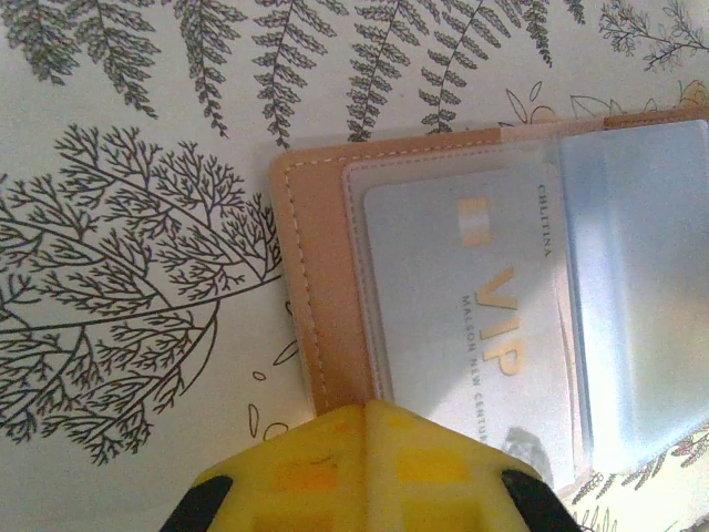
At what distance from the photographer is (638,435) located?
12.4 cm

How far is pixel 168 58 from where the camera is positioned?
8.0 cm

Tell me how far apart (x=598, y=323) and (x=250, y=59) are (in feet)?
0.357

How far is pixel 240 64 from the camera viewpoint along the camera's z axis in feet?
0.280

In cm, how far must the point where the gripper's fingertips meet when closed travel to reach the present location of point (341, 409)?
1.0

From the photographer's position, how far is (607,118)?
12.9cm

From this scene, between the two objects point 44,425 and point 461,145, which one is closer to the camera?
point 44,425

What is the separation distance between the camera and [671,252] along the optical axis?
126 mm

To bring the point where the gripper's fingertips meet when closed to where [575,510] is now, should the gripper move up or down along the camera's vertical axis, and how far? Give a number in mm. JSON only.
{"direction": "down", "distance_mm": 40}

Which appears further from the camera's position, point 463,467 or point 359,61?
point 359,61

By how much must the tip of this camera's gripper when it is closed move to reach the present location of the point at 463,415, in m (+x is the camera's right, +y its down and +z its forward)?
(0.023, 0.000, 0.007)

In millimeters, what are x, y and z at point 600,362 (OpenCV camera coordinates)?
(67, 27, 119)

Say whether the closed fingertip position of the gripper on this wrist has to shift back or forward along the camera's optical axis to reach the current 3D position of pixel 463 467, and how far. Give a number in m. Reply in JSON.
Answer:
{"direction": "back", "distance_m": 0.028}

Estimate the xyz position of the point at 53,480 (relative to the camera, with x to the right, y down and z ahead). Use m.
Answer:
(-0.053, 0.037, 0.075)

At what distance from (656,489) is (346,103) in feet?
0.534

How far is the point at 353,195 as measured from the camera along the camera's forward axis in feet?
0.289

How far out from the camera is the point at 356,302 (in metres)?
0.090

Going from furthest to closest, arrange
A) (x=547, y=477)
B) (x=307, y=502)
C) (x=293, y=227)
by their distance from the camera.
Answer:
1. (x=547, y=477)
2. (x=293, y=227)
3. (x=307, y=502)

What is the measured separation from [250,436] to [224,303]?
0.028 m

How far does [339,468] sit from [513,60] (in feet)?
0.354

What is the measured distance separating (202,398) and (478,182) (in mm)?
75

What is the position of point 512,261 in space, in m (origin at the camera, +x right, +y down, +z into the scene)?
(0.037, -0.001, 0.104)

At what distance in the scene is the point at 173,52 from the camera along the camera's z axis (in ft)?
0.263

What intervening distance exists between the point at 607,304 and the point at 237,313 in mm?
97

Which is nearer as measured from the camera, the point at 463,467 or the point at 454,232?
the point at 463,467

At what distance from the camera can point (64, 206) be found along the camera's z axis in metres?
0.074

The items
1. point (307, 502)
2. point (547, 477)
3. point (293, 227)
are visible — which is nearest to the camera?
point (307, 502)
